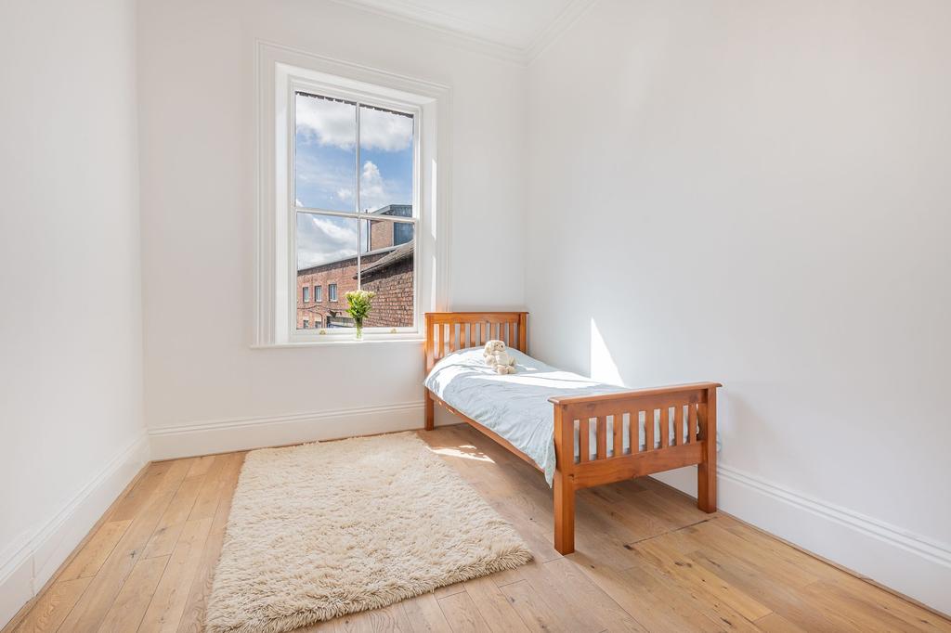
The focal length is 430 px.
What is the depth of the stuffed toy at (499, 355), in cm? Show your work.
Opposite edges: (499, 340), (499, 374)
True size ≈ 21.7 cm
Size in the image = 374 - 340 = 34 px
Depth = focal length × true size / size in the image = 430 × 21.7 / 34 = 274.4 cm
